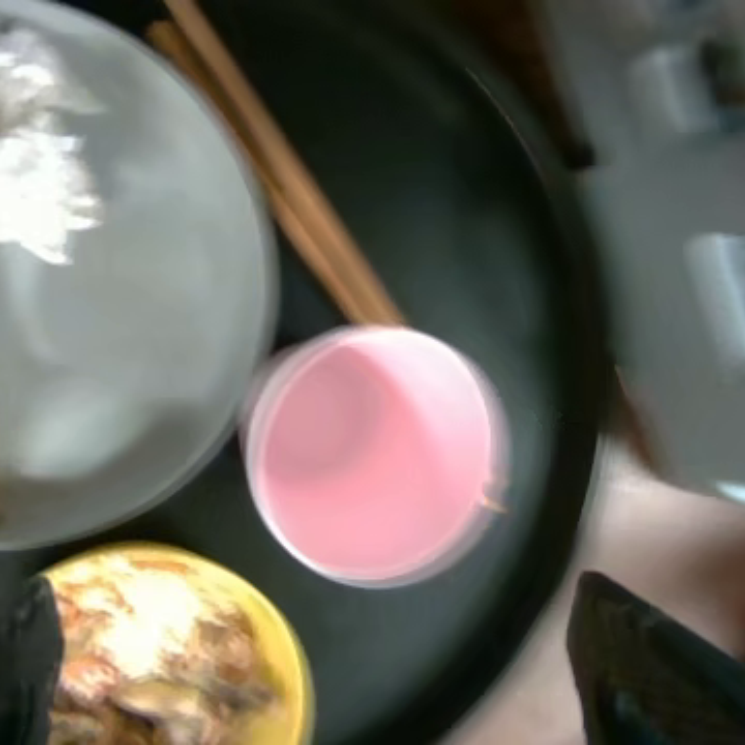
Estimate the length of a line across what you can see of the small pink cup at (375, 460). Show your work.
Physical span ≈ 7.7 cm
Endpoints: (375, 328), (375, 586)
Span in the image = 586 − 328 = 258 px
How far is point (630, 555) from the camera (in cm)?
33.4
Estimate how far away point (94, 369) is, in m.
0.256
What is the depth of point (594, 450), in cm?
30.4
